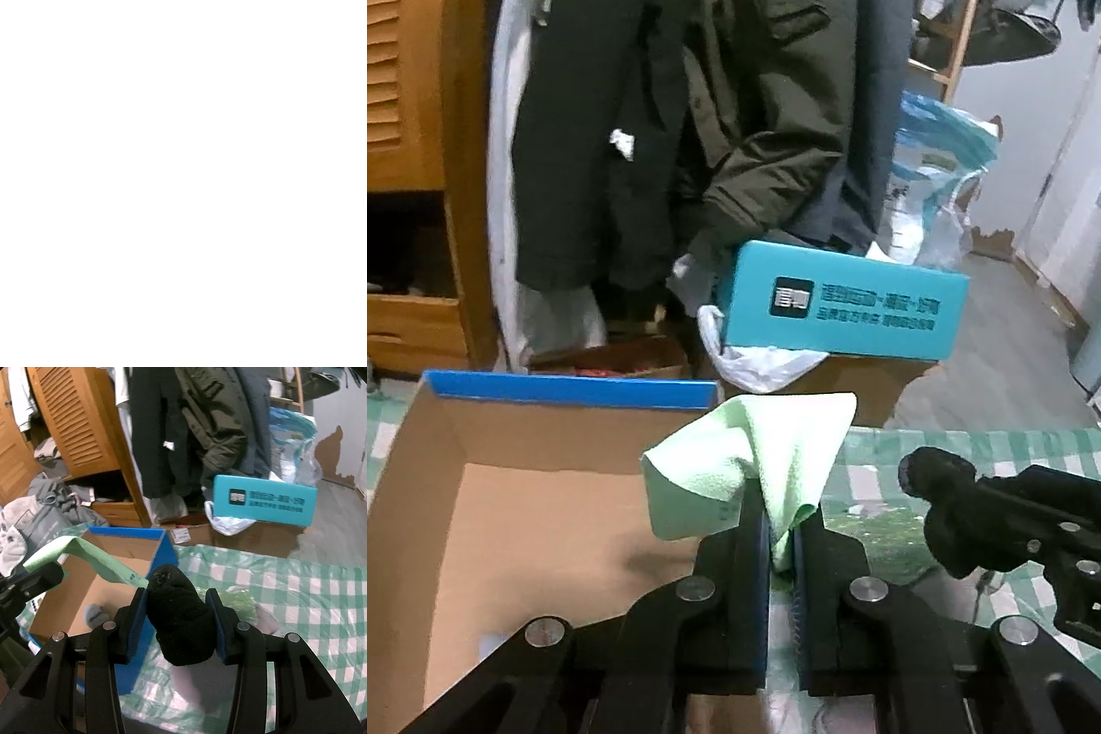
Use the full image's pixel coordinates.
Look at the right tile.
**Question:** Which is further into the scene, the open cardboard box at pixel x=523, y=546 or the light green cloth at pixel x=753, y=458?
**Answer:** The open cardboard box.

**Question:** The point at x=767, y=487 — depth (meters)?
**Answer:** 0.118 m.

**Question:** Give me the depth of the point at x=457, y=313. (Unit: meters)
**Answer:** 0.753 m.

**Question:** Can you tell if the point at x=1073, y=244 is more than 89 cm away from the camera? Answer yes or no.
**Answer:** Yes.

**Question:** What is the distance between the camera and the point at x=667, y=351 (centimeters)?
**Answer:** 85.9 cm.

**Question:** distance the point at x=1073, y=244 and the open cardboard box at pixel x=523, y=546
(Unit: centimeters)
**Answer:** 200.2 cm.

